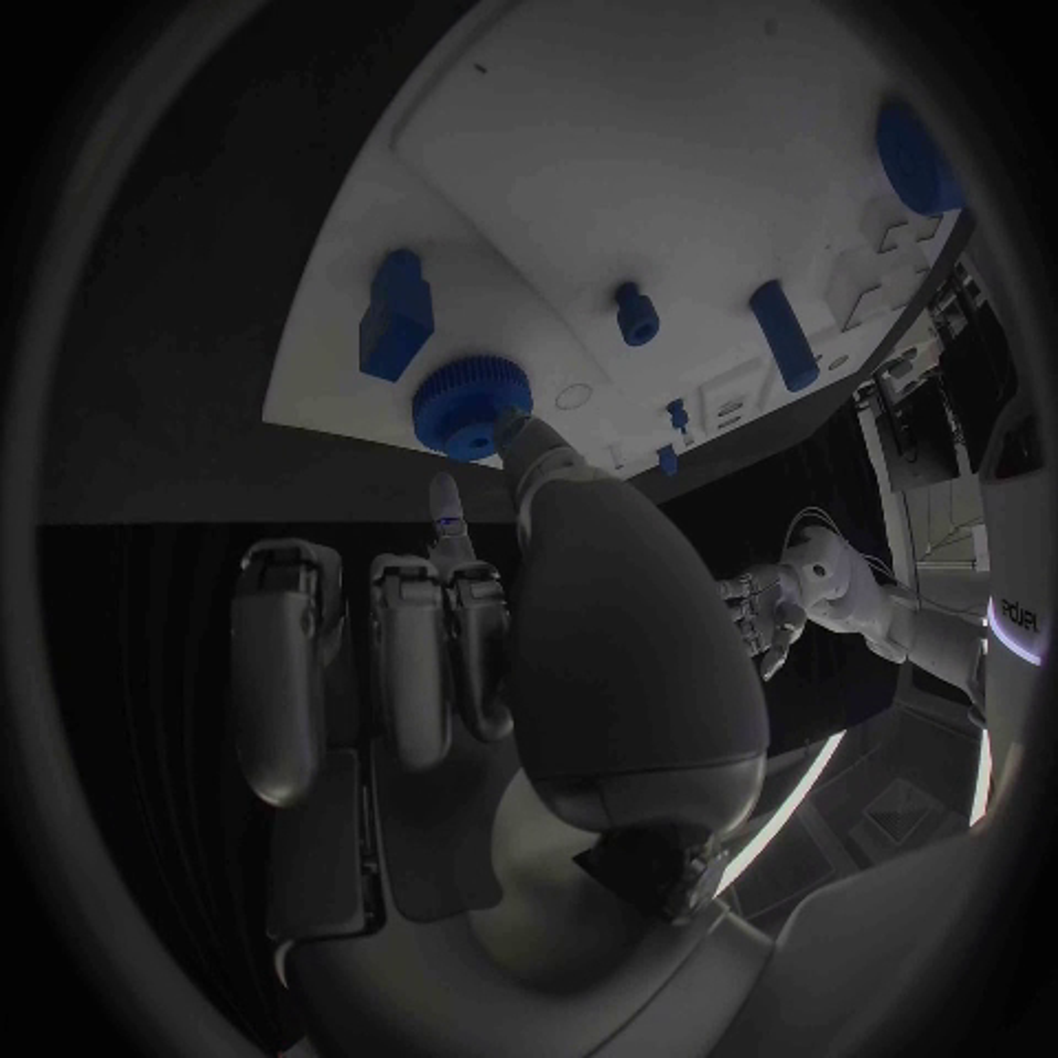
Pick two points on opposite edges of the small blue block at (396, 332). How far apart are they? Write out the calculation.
True span ~ 3.2 cm
Edges: (396, 250), (396, 380)
Span in pixels = 380 - 250 = 130 px
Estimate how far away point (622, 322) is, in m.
0.09
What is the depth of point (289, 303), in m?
0.07
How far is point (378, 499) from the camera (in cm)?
23.5
